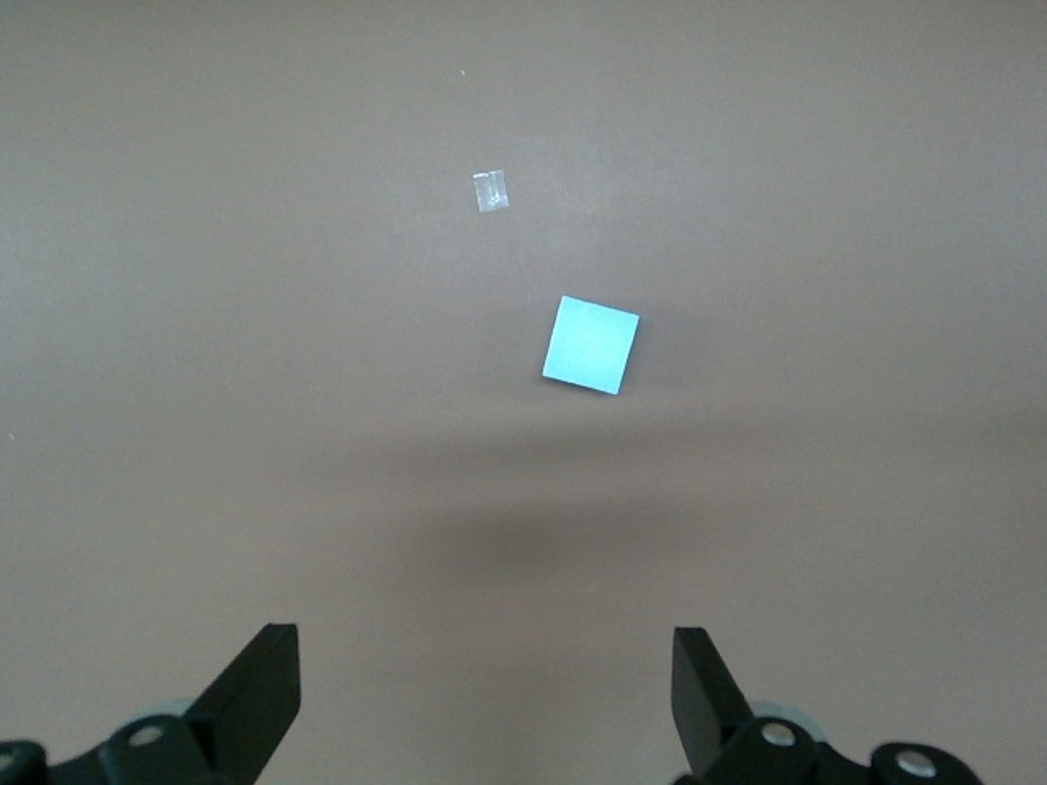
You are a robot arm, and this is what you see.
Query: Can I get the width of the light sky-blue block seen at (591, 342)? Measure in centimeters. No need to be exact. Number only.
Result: 6
